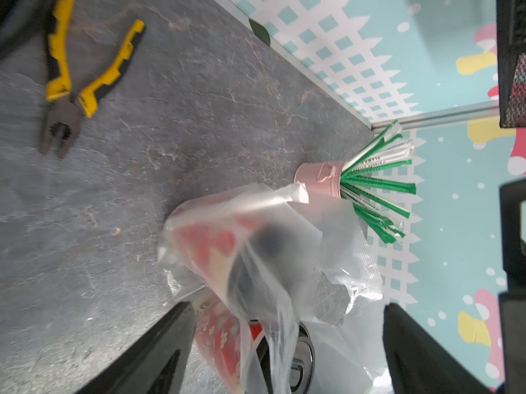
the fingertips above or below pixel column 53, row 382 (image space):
above
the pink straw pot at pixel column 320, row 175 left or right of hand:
right
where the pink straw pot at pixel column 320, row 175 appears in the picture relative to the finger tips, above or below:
above
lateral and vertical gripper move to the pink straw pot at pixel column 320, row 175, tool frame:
right: 2.7 inches and down: 3.3 inches
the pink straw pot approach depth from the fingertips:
13.4 inches
